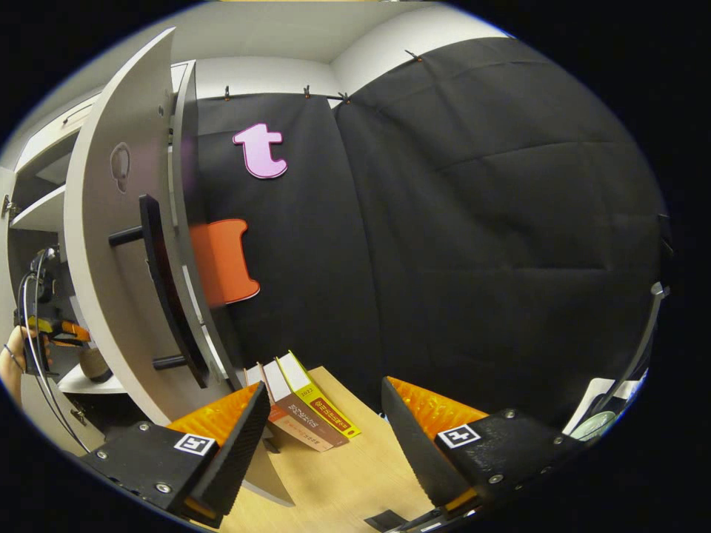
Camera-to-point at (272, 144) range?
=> Looks like 810 mm.
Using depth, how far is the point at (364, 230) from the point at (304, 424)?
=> I'd say 858 mm.
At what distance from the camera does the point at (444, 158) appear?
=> The depth is 685 mm.
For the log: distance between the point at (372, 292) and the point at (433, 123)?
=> About 819 mm, straight-line.
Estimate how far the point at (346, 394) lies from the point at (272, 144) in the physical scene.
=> Looks like 1093 mm.
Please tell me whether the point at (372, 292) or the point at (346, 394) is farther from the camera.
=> The point at (372, 292) is further.
